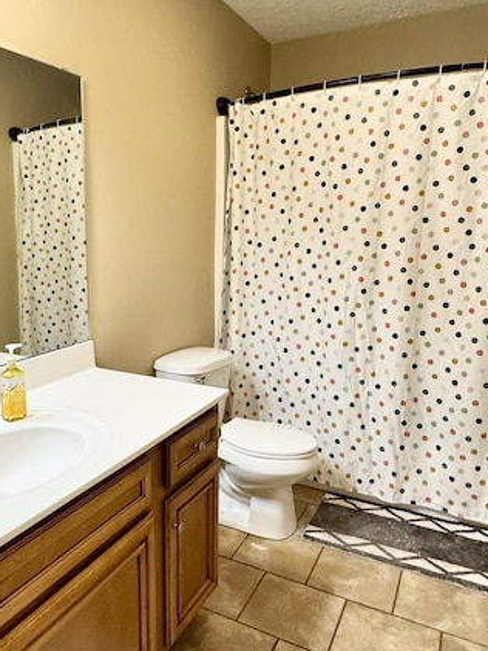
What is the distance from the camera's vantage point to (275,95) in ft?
8.19

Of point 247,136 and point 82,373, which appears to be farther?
point 247,136

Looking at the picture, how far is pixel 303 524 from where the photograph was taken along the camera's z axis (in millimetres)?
2426

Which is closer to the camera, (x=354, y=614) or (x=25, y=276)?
(x=25, y=276)

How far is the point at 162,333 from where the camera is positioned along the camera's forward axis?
7.51ft

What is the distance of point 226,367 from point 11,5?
166cm

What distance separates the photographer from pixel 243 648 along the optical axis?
1690 millimetres

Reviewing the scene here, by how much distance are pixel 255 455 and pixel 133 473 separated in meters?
0.97

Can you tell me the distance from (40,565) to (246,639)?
1.04m

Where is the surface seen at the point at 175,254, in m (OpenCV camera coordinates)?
(-0.33, -0.33, 2.33)

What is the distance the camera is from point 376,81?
233cm

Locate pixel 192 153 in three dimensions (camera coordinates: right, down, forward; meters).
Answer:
(-0.26, -0.81, 2.40)

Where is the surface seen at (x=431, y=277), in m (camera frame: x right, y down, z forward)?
(0.77, -0.21, 2.36)

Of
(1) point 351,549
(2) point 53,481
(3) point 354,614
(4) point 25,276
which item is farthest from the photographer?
(1) point 351,549

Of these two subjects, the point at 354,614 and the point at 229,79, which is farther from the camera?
the point at 229,79

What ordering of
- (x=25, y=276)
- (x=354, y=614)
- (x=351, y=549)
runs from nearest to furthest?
(x=25, y=276) → (x=354, y=614) → (x=351, y=549)

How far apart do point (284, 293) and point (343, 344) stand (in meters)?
0.37

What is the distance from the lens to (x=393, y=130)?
231 centimetres

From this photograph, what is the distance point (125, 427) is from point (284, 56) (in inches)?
106

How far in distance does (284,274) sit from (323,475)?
3.34ft

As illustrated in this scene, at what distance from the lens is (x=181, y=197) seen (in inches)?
92.4

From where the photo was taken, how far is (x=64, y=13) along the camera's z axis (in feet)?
5.19

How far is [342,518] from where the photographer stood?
2.51 m
